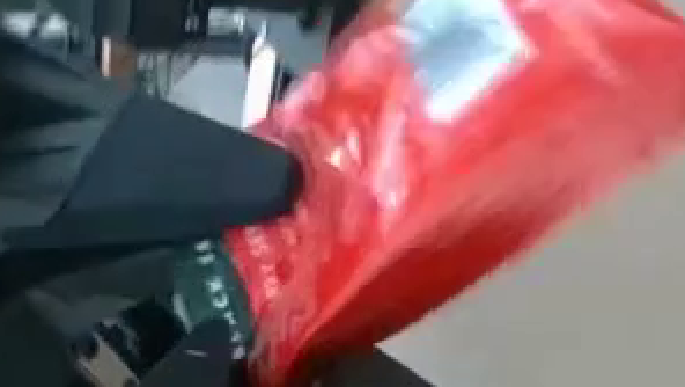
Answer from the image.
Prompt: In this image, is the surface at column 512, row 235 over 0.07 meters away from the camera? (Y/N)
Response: Y

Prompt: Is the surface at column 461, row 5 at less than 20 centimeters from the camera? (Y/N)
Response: Y

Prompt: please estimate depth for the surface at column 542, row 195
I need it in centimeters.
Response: Looks like 10.1 centimeters.

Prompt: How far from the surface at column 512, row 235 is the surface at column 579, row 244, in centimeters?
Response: Straight line: 20.7 centimeters.

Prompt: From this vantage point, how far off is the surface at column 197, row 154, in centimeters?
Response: The depth is 12.5 centimeters.

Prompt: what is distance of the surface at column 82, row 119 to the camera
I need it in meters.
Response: The surface at column 82, row 119 sits about 0.135 meters away.

